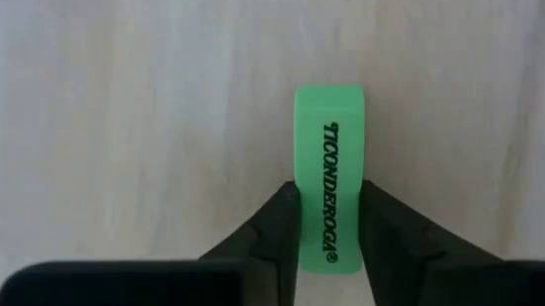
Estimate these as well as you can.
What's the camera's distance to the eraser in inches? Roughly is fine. Depth: 4 inches.
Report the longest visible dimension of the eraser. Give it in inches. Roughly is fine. close to 2 inches
